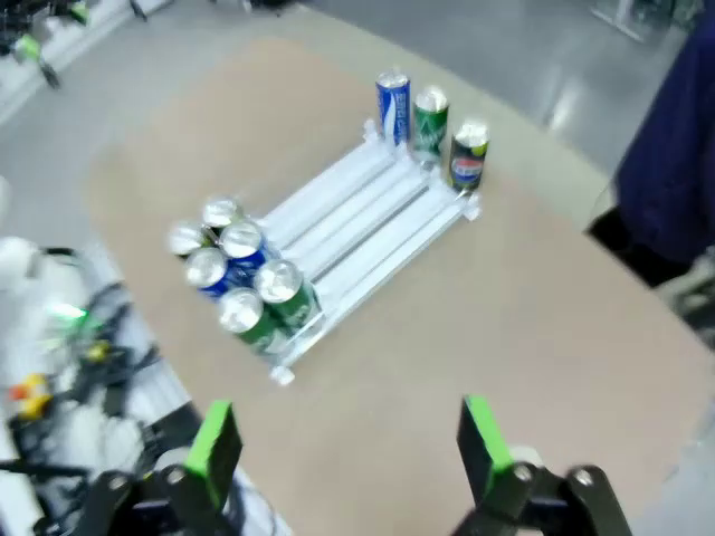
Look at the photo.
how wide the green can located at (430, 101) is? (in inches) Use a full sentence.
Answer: The width of the green can located at (430, 101) is 1.9 in.
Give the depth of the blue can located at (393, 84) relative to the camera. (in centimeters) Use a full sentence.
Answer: The distance between the lens and the blue can located at (393, 84) is 55.5 cm.
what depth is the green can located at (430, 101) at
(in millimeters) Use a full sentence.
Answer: Measured from the camera, the green can located at (430, 101) is 526 mm away.
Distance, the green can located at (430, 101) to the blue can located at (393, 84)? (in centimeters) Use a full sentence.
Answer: The green can located at (430, 101) and the blue can located at (393, 84) are 6.9 cm apart.
